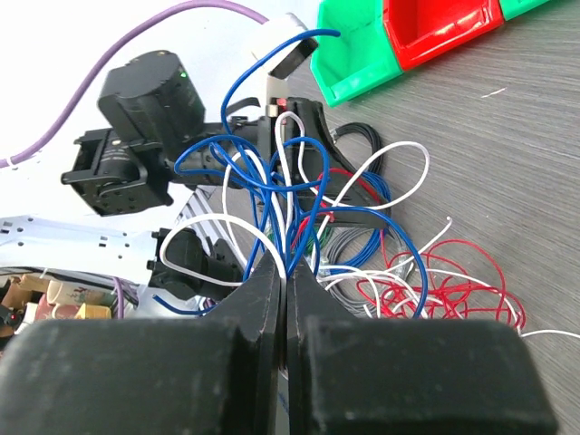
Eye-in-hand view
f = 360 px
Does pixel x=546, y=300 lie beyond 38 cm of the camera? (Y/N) N
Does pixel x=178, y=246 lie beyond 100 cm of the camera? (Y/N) N
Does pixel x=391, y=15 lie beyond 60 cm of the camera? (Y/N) N
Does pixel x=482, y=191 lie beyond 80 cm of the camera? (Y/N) N
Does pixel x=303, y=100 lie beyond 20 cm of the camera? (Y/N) Y
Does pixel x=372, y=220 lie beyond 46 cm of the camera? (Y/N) N
